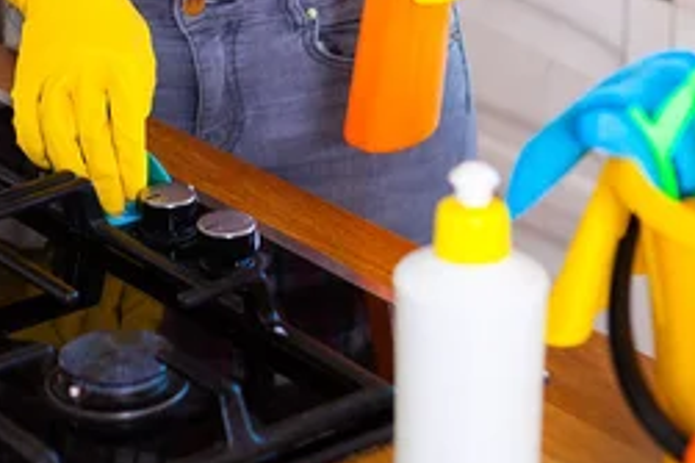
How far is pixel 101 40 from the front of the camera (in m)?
1.37

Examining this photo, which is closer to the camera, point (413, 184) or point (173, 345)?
point (173, 345)

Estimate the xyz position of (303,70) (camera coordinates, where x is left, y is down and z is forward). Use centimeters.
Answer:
(3, -12, 165)

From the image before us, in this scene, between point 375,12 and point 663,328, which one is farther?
point 375,12

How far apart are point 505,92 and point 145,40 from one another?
4.23 ft

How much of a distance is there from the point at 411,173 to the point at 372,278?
41 cm

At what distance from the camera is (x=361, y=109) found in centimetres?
147

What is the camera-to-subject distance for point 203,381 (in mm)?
1101

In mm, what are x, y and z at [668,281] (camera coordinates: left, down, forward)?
(-131, 20, 908)

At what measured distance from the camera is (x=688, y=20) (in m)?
2.41

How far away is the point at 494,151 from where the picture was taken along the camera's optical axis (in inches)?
107

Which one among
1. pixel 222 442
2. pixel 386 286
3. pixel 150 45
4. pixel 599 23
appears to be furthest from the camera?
pixel 599 23

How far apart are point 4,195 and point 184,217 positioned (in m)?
0.11

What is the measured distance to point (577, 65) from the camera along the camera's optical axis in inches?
101

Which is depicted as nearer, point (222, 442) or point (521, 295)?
point (521, 295)

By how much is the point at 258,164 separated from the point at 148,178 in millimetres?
323

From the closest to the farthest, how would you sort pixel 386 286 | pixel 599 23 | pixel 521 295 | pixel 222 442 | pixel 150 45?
pixel 521 295 < pixel 222 442 < pixel 386 286 < pixel 150 45 < pixel 599 23

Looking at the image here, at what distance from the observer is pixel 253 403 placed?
3.68 feet

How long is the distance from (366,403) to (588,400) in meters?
0.12

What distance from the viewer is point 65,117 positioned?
4.42 ft

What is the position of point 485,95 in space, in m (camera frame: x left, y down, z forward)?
(-0.17, -0.17, 2.69)

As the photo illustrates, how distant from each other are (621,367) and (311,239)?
1.39ft

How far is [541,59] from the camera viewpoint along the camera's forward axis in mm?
2589
